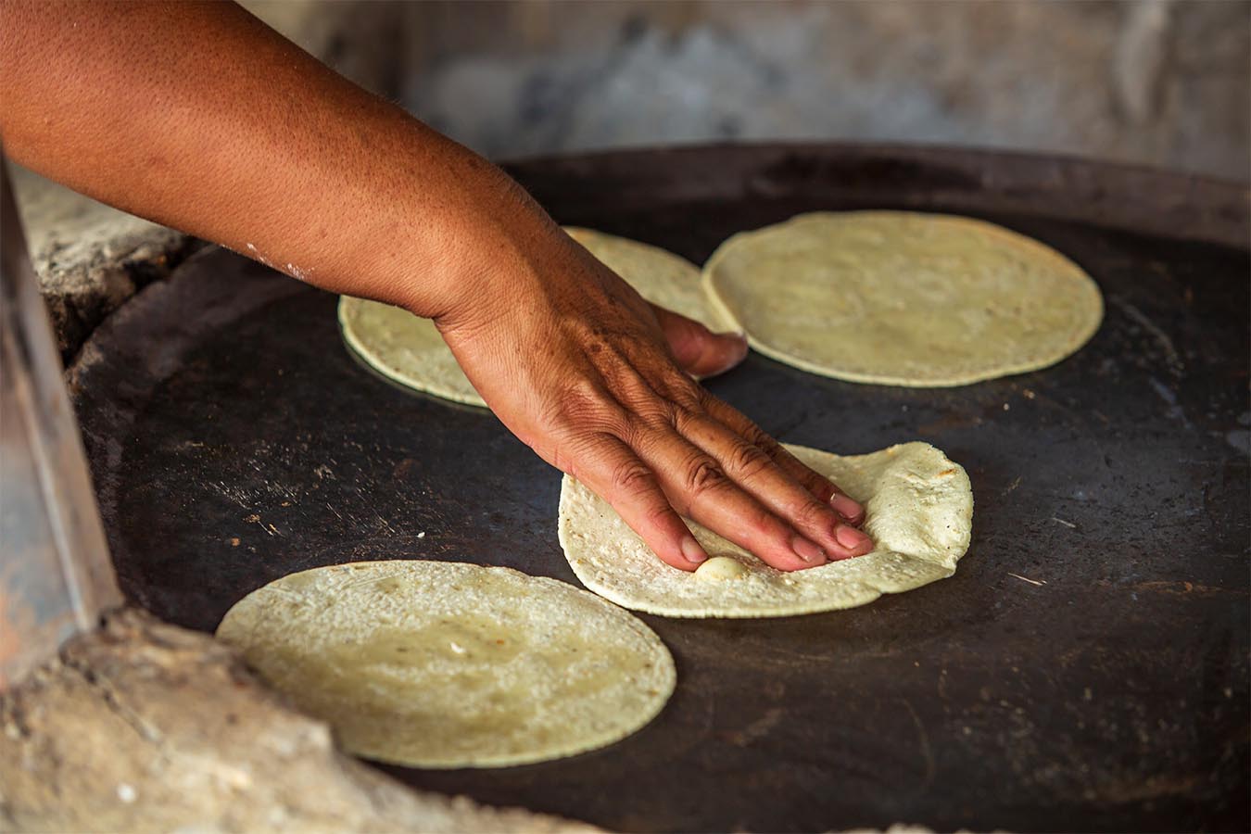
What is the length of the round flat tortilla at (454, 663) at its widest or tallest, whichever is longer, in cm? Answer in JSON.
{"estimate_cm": 15.8}
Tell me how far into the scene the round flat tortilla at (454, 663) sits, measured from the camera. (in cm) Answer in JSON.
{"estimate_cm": 68.9}
